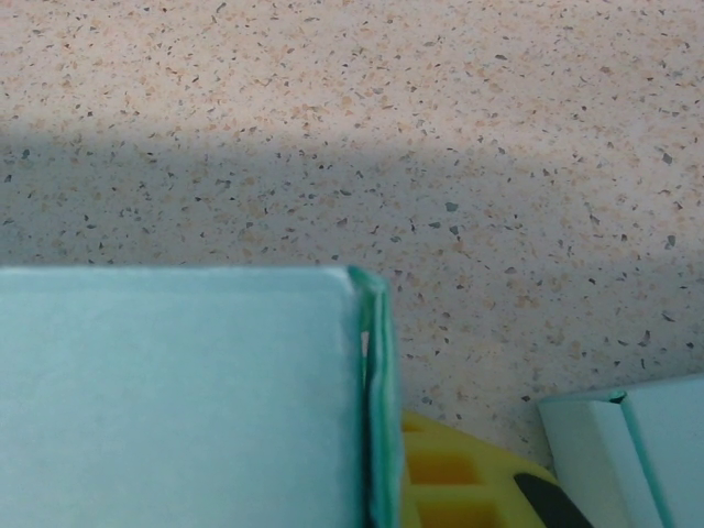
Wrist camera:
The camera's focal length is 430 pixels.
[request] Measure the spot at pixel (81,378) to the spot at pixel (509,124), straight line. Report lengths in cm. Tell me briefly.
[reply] Around 15.5 cm, point to point.
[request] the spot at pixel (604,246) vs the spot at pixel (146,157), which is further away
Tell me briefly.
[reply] The spot at pixel (146,157), by depth.
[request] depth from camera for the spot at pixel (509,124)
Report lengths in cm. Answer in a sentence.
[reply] The spot at pixel (509,124) sits about 15.9 cm away.
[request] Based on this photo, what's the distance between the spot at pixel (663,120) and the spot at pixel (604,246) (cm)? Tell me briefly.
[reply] Best guess: 5.7 cm.
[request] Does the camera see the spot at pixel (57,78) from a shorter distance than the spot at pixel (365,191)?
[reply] No
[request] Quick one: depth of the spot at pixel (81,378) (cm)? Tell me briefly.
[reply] Approximately 6.0 cm.
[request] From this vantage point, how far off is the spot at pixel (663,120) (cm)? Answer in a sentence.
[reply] It's roughly 15.5 cm from the lens.
